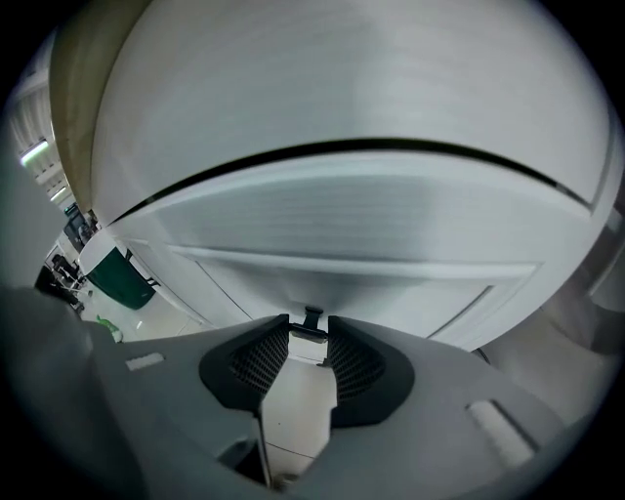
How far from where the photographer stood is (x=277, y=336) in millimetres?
95

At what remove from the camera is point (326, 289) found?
10.0 centimetres

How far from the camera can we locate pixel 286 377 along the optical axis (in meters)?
0.45

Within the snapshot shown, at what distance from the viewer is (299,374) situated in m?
0.45

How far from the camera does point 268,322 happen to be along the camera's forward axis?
9.3 cm

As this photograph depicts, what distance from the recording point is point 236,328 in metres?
0.08
